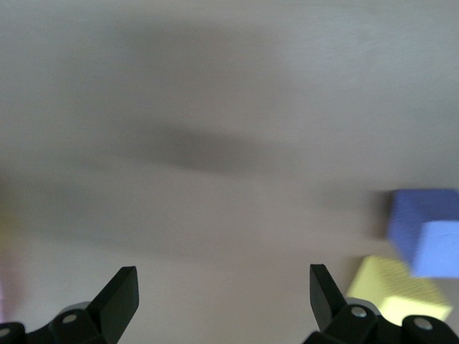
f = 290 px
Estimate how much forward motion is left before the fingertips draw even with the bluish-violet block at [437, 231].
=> 0.086 metres.
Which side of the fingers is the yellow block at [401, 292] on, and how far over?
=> Right by 0.168 metres.
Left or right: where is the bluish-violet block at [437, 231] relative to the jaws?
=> Right.
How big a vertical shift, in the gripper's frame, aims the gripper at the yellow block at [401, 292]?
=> Down by 0.081 metres.
